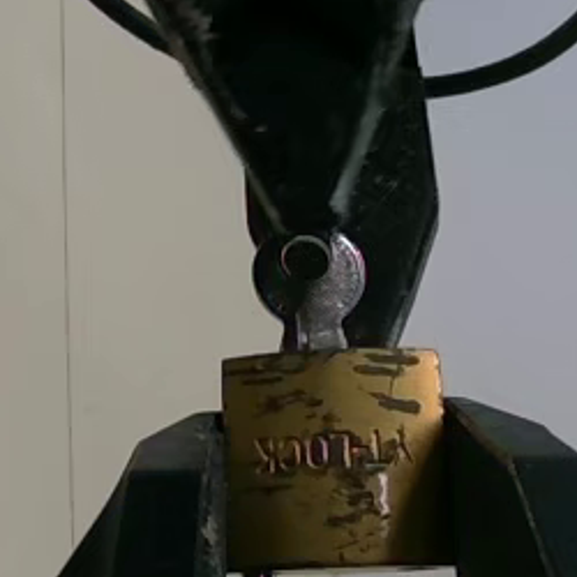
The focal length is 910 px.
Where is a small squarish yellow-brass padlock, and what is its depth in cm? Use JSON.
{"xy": [333, 432], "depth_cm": 9.3}
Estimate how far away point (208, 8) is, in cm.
8.4
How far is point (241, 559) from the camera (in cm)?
9.2
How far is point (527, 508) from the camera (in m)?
0.07
